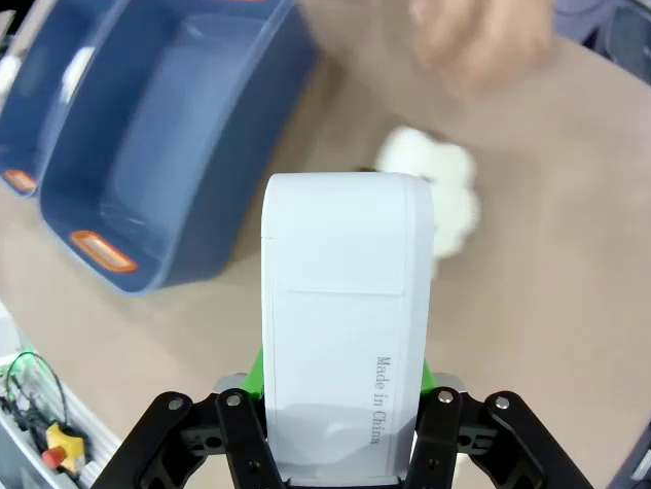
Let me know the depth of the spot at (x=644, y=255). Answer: Around 23.3 cm.
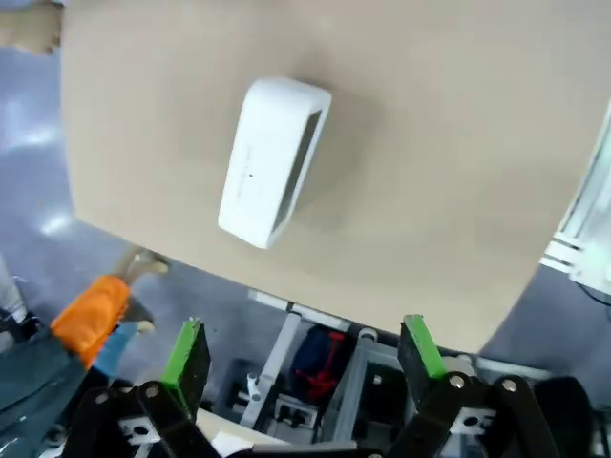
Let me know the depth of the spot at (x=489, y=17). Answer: Around 21.0 cm.
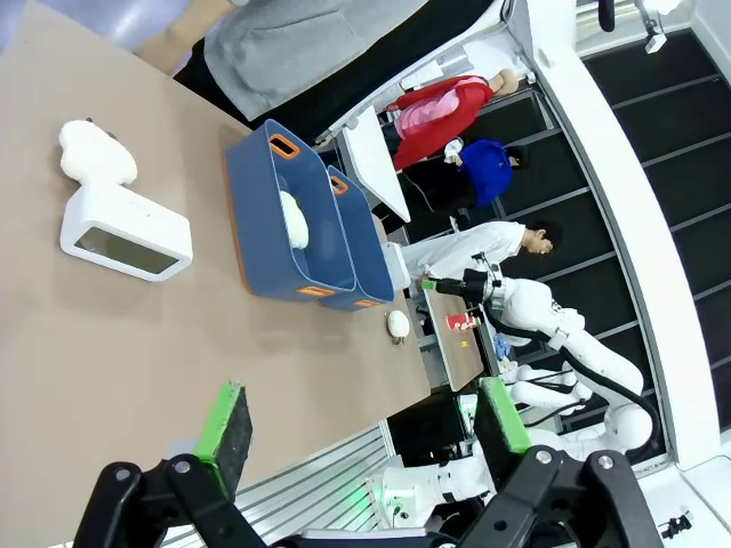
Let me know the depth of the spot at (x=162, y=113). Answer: Around 51.1 cm.
